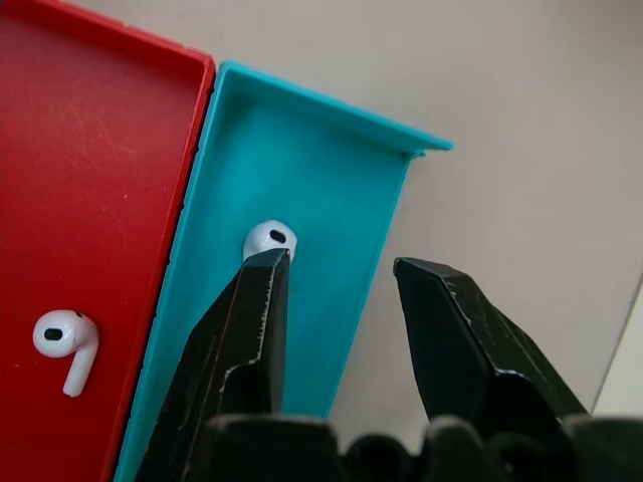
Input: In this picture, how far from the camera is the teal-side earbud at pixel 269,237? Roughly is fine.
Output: Approx. 5 in.
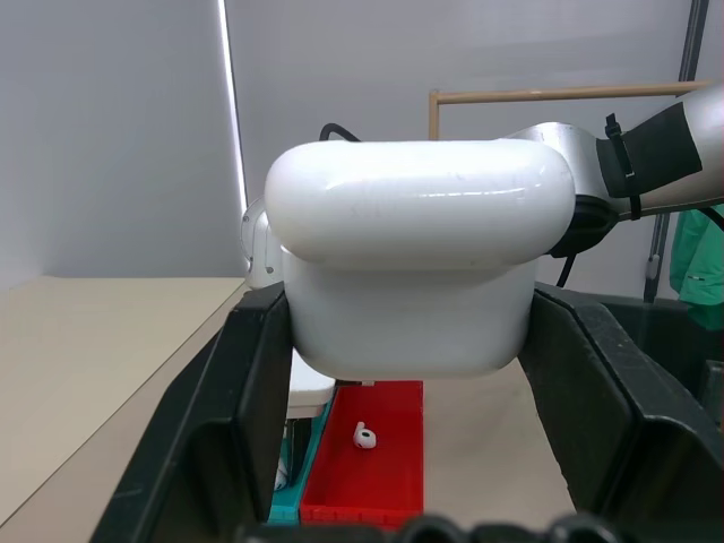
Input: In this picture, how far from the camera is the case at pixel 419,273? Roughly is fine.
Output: Approx. 3 in.
